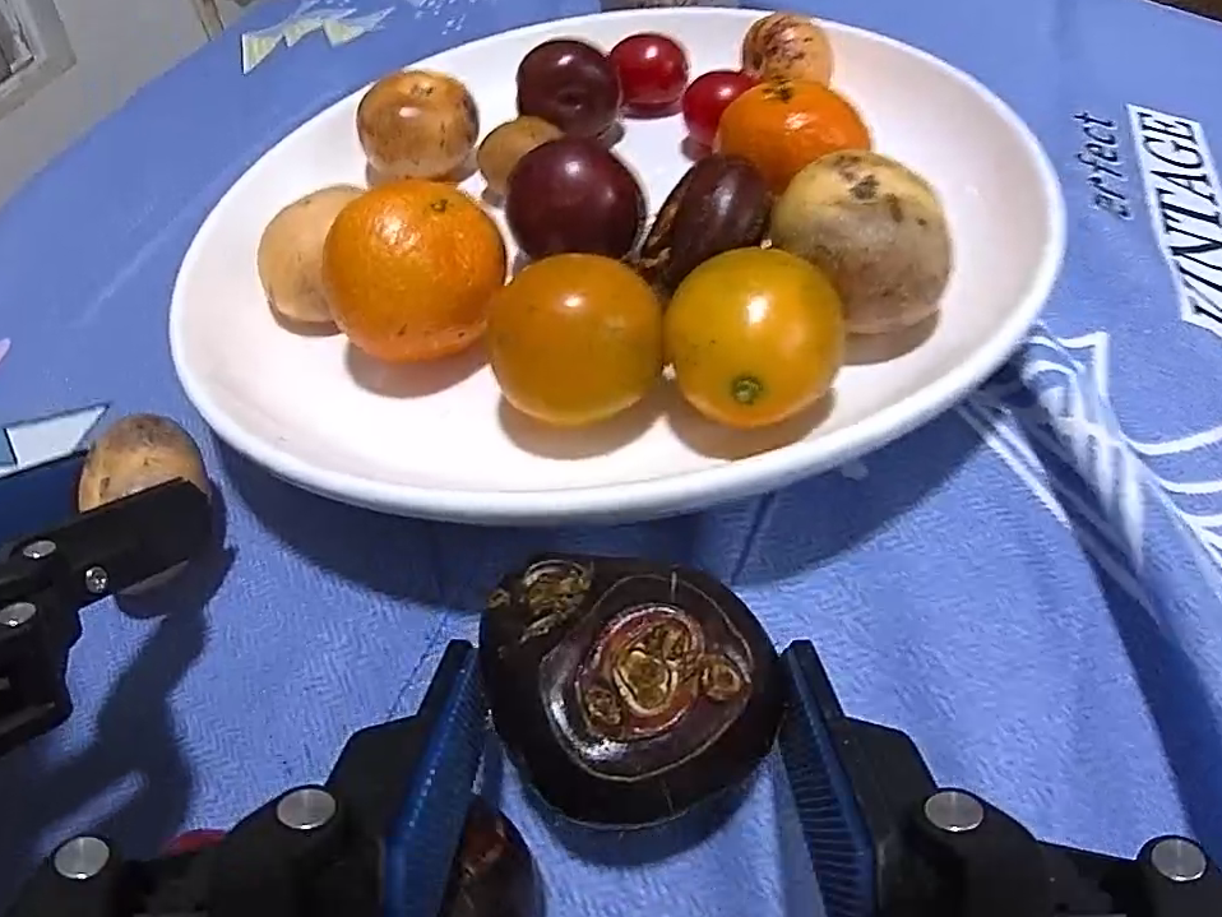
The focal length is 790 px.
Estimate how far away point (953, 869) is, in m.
0.066
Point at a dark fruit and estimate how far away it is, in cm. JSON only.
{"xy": [575, 199], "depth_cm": 18.8}
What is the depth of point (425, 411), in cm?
18.9
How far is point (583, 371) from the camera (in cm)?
15.8
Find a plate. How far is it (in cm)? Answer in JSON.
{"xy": [426, 440], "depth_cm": 18.3}
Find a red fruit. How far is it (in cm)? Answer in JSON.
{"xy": [646, 60], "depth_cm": 26.2}
